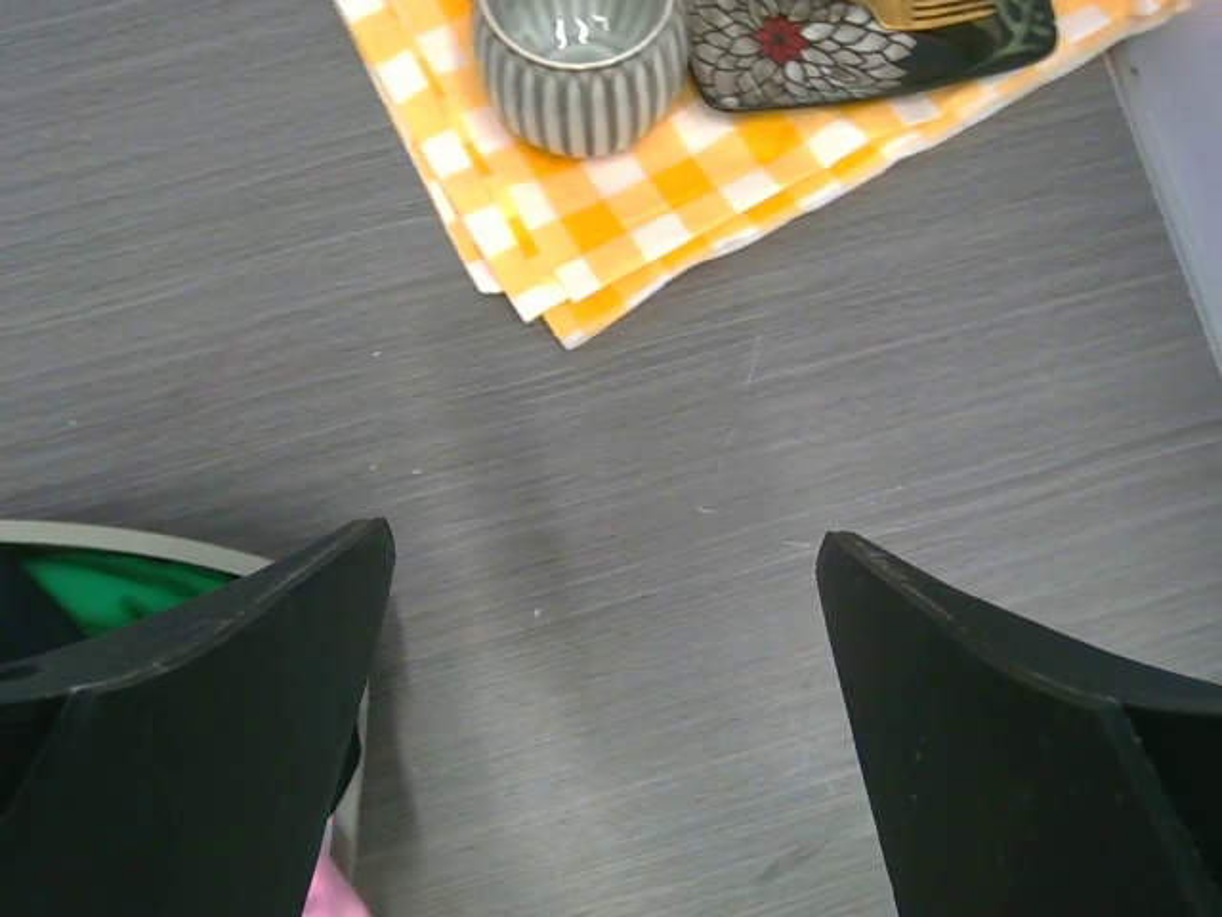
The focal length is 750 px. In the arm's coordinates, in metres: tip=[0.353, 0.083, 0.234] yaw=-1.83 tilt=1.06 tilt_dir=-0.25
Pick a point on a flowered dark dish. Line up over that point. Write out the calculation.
Flowered dark dish: at (860, 42)
Going straight down, the gripper lands at: (613, 577)
Offset right in the picture ≈ 0.127 m
Offset up in the picture ≈ 0.278 m
Picture right, in the arm's axes = (cos(yaw), sin(yaw)) = (cos(-1.83), sin(-1.83)) = (-0.256, -0.967)
Picture up, in the arm's axes = (-sin(yaw), cos(yaw)) = (0.967, -0.256)
Move = offset right * picture right + offset up * picture up = 0.127 * (-0.256, -0.967) + 0.278 * (0.967, -0.256) = (0.236, -0.194) m
Target = tip + move = (0.353, 0.083) + (0.236, -0.194) = (0.589, -0.111) m
Distance to move = sqrt(0.236^2 + (-0.194)^2) = 0.306 m
Lined up already (within 0.02 m)? 0.306 >= 0.02, so no
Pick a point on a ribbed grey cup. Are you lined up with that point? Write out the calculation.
Ribbed grey cup: at (579, 67)
Going straight down, the gripper lands at: (613, 577)
Offset right in the picture ≈ -0.016 m
Offset up in the picture ≈ 0.210 m
Picture right, in the arm's axes = (cos(yaw), sin(yaw)) = (cos(-1.83), sin(-1.83)) = (-0.256, -0.967)
Picture up, in the arm's axes = (-sin(yaw), cos(yaw)) = (0.967, -0.256)
Move = offset right * picture right + offset up * picture up = -0.016 * (-0.256, -0.967) + 0.210 * (0.967, -0.256) = (0.207, -0.038) m
Target = tip + move = (0.353, 0.083) + (0.207, -0.038) = (0.560, 0.045) m
Distance to move = sqrt(0.207^2 + (-0.038)^2) = 0.210 m
Lined up (within 0.02 m)? 0.210 >= 0.02, so no
